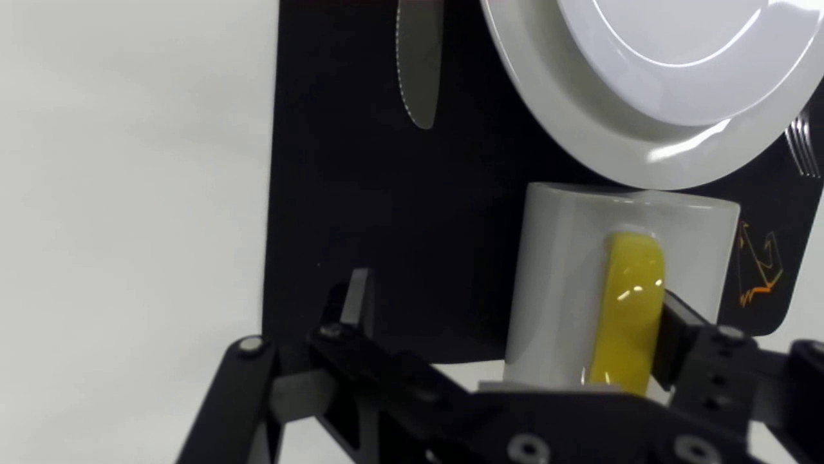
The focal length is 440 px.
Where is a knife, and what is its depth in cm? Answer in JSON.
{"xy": [419, 20], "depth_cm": 18.9}
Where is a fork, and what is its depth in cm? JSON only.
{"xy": [796, 137], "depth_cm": 28.1}
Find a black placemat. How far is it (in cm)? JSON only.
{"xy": [396, 198], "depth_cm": 20.3}
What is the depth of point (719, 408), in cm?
8.4
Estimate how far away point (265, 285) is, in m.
0.191
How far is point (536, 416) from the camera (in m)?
0.080
